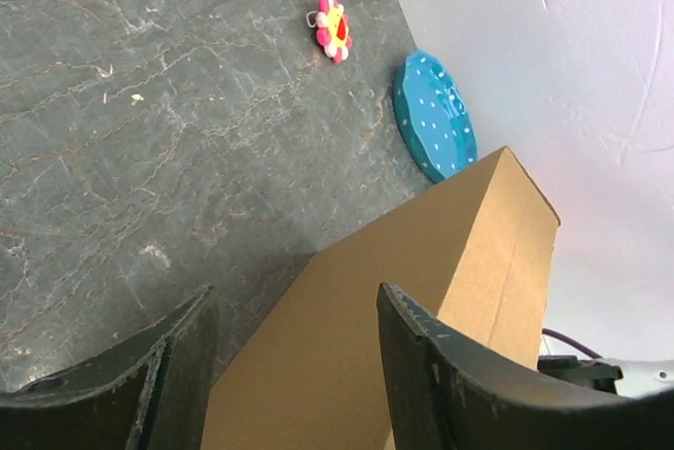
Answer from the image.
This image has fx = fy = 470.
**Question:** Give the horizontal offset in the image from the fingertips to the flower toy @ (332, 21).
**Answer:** Right 32mm.

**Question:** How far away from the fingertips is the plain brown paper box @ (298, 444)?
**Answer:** Approximately 59mm.

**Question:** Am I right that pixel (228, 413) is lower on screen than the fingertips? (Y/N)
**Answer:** Y.

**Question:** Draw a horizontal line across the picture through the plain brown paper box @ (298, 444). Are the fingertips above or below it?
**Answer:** Above.

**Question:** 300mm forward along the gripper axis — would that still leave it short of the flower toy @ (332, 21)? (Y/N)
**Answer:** Y.

